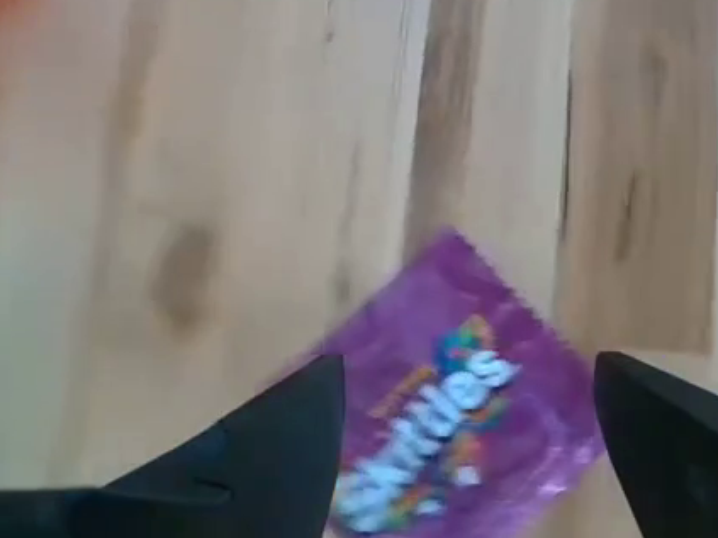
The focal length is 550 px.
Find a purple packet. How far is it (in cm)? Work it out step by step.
Position in the image: (472, 440)
Edge pixels: (339, 327), (524, 526)
Size in pixels = √((524 − 339)² + (526 − 327)²) = 272 px
Real size ≈ 7.4 cm
Distance from the camera = focal length × real size / size in pixels = 550 × 7.4 / 272 = 15.0 cm
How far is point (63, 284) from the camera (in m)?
0.174
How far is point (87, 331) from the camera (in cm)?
17.0
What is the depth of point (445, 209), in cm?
16.5
